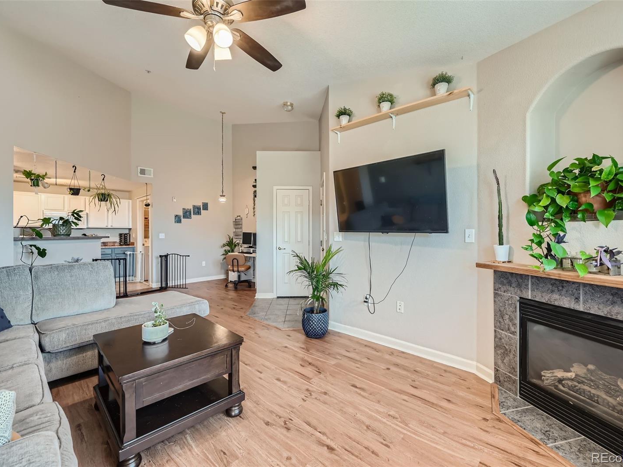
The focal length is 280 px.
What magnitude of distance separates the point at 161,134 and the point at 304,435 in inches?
232

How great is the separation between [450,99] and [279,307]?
348cm

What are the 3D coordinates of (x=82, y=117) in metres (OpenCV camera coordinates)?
(-3.37, -1.70, 4.12)

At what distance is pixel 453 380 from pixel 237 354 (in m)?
1.75

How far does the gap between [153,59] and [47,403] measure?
371cm

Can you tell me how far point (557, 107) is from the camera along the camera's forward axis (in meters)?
2.13

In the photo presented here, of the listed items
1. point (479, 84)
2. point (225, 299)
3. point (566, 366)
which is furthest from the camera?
point (225, 299)

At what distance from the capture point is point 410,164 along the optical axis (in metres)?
2.46

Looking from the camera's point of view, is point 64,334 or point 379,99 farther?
point 379,99

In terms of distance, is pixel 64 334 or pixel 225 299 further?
pixel 225 299

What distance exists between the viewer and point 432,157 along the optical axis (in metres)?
2.32

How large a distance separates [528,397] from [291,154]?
14.4ft

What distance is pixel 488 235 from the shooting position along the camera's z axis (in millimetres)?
2356

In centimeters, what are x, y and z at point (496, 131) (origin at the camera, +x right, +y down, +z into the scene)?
(151, -84, 229)

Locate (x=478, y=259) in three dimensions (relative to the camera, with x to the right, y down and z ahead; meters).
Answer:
(1.44, 0.22, 2.42)

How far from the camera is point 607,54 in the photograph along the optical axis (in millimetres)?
1758

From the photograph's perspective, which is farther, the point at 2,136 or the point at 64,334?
the point at 2,136

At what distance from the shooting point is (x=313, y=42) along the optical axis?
2.68 meters

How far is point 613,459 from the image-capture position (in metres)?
1.50

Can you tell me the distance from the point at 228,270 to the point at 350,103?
176 inches

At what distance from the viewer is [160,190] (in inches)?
225

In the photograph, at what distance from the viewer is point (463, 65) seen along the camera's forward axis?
2.54 metres

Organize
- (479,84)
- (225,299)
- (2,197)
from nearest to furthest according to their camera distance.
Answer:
(479,84) → (2,197) → (225,299)
